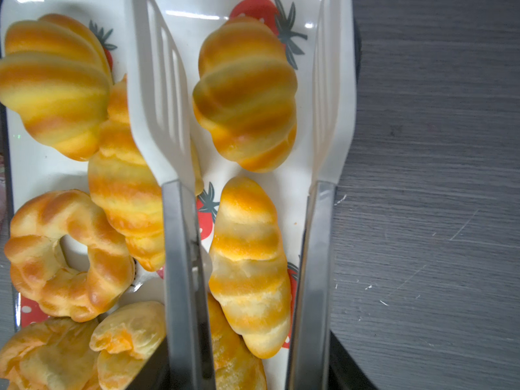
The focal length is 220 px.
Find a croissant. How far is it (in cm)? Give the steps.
Location: (51, 80)
Opposite edges: (31, 135), (82, 24)
Size in the image = √((82 - 31)² + (135 - 24)²) = 122 px
Real size ≈ 8.1 cm
Distance from the camera = focal length × real size / size in the image = 220 × 8.1 / 122 = 14.6 cm
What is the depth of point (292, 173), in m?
0.17
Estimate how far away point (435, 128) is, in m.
0.16
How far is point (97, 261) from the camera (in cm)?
17.0
